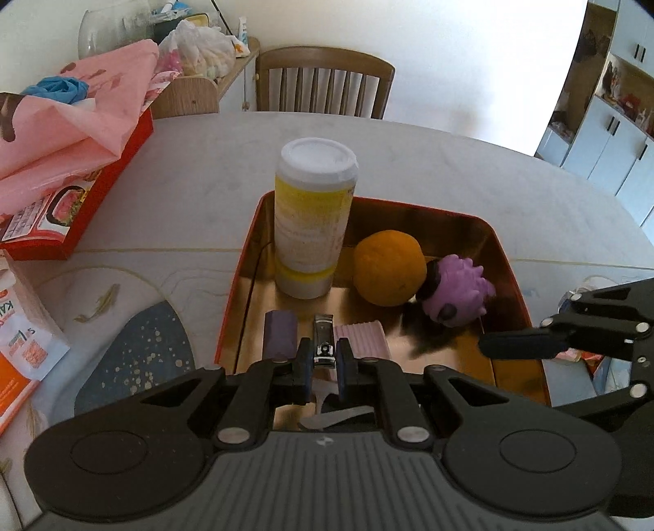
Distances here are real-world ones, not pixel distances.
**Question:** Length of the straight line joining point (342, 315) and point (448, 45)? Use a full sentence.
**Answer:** Taking depth into account, point (342, 315) and point (448, 45) are 112.6 centimetres apart.

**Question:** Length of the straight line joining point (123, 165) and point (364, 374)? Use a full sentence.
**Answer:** Taking depth into account, point (123, 165) and point (364, 374) are 39.8 centimetres apart.

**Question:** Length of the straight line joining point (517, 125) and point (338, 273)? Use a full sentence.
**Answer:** Taking depth into account, point (517, 125) and point (338, 273) are 135.6 centimetres apart.

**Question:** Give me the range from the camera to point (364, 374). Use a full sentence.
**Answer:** From the viewpoint of this photo, point (364, 374) is 10.1 centimetres away.

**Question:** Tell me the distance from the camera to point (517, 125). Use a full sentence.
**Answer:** From the viewpoint of this photo, point (517, 125) is 105.8 centimetres away.

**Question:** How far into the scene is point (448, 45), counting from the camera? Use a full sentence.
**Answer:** The camera sees point (448, 45) at a depth of 81.2 centimetres.

